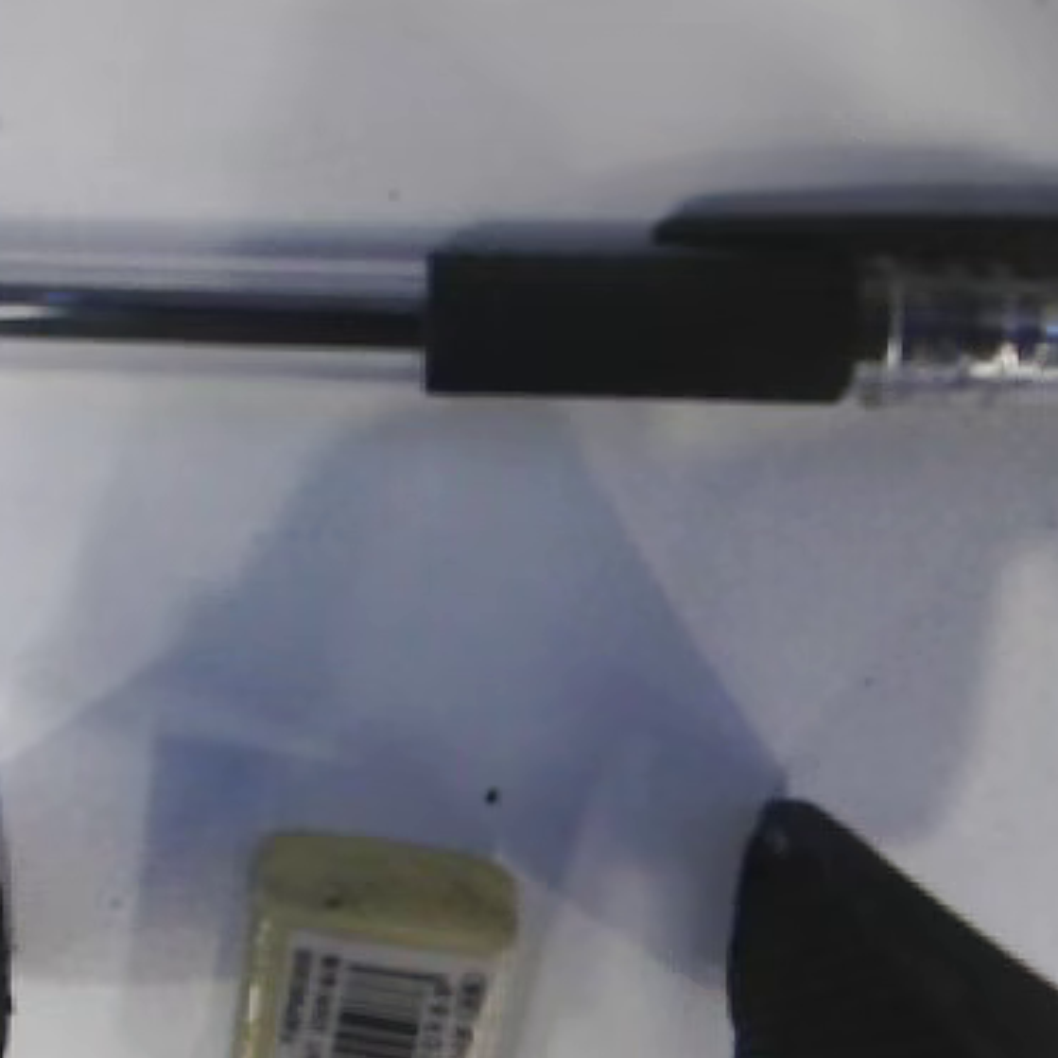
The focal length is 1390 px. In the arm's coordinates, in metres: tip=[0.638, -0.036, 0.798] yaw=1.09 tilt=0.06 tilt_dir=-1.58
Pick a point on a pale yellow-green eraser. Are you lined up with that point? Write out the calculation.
Pale yellow-green eraser: pixel (381, 937)
Where the gripper would land: (358, 846)
Gap right in the picture ≈ 0.002 m
Gap up in the picture ≈ 0.000 m
Picture right, in the arm's axes = (cos(yaw), sin(yaw)) = (cos(1.09), sin(1.09)) = (0.462, 0.887)
Picture up, in the arm's axes = (-sin(yaw), cos(yaw)) = (-0.887, 0.462)
Move = gap right × picture right + gap up × picture up = 0.002 × (0.462, 0.887) + 0.000 × (-0.887, 0.462) = (0.001, 0.002) m
New position = tip + move = (0.638, -0.036) + (0.001, 0.002) = (0.639, -0.034) m
Length of the move = √(0.001² + 0.002²) = 0.002 m
Lined up (within 0.02 m)? 0.002 < 0.02, so yes
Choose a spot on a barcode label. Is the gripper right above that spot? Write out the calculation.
Barcode label: pixel (375, 1042)
Where the gripper would land: (358, 846)
Gap right in the picture ≈ 0.002 m
Gap up in the picture ≈ -0.009 m
Picture right, in the arm's axes = (cos(yaw), sin(yaw)) = (cos(1.09), sin(1.09)) = (0.462, 0.887)
Picture up, in the arm's axes = (-sin(yaw), cos(yaw)) = (-0.887, 0.462)
Move = gap right × picture right + gap up × picture up = 0.002 × (0.462, 0.887) + (-0.009) × (-0.887, 0.462) = (0.009, -0.002) m
New position = tip + move = (0.638, -0.036) + (0.009, -0.002) = (0.647, -0.038) m
Length of the move = √(0.009² + (-0.002)²) = 0.009 m
Lined up (within 0.02 m)? 0.009 < 0.02, so yes
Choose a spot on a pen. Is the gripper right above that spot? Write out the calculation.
Pen: pixel (880, 310)
Where the gripper would land: (358, 846)
Gap right in the picture ≈ 0.036 m
Gap up in the picture ≈ 0.049 m
Picture right, in the arm's axes = (cos(yaw), sin(yaw)) = (cos(1.09), sin(1.09)) = (0.462, 0.887)
Picture up, in the arm's axes = (-sin(yaw), cos(yaw)) = (-0.887, 0.462)
Move = gap right × picture right + gap up × picture up = 0.036 × (0.462, 0.887) + 0.049 × (-0.887, 0.462) = (-0.027, 0.055) m
New position = tip + move = (0.638, -0.036) + (-0.027, 0.055) = (0.611, 0.019) m
Length of the move = √((-0.027)² + 0.055²) = 0.061 m
Lined up (within 0.02 m)? 0.061 ≥ 0.02, so no
